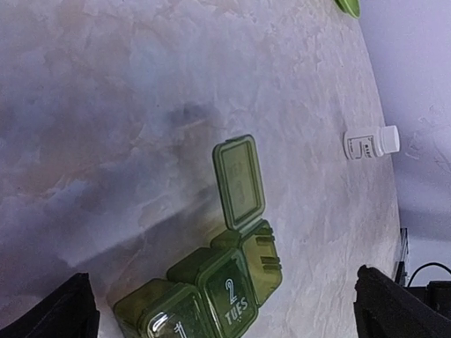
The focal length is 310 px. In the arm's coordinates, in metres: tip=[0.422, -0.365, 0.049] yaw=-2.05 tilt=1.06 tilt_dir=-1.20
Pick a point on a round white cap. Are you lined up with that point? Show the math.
Round white cap: pixel (389, 133)
Going straight down, the gripper lands at: (191, 285)
Offset right in the picture ~ 0.252 m
Offset up in the picture ~ 0.101 m
Picture right, in the arm's axes = (cos(yaw), sin(yaw)) = (cos(-2.05), sin(-2.05)) = (-0.461, -0.887)
Picture up, in the arm's axes = (-sin(yaw), cos(yaw)) = (0.887, -0.461)
Move = offset right * picture right + offset up * picture up = 0.252 * (-0.461, -0.887) + 0.101 * (0.887, -0.461) = (-0.027, -0.270) m
Goal = tip + move = (0.422, -0.365) + (-0.027, -0.270) = (0.395, -0.635) m
Length of the move = sqrt((-0.027)**2 + (-0.270)**2) = 0.271 m
Lined up (within 0.02 m)? 0.271 >= 0.02, so no
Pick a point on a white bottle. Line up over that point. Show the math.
White bottle: pixel (370, 142)
Going straight down, the gripper lands at: (191, 285)
Offset right in the picture ~ 0.247 m
Offset up in the picture ~ 0.096 m
Picture right, in the arm's axes = (cos(yaw), sin(yaw)) = (cos(-2.05), sin(-2.05)) = (-0.461, -0.887)
Picture up, in the arm's axes = (-sin(yaw), cos(yaw)) = (0.887, -0.461)
Move = offset right * picture right + offset up * picture up = 0.247 * (-0.461, -0.887) + 0.096 * (0.887, -0.461) = (-0.029, -0.263) m
Goal = tip + move = (0.422, -0.365) + (-0.029, -0.263) = (0.393, -0.628) m
Length of the move = sqrt((-0.029)**2 + (-0.263)**2) = 0.265 m
Already lined up (within 0.02 m)? 0.265 >= 0.02, so no
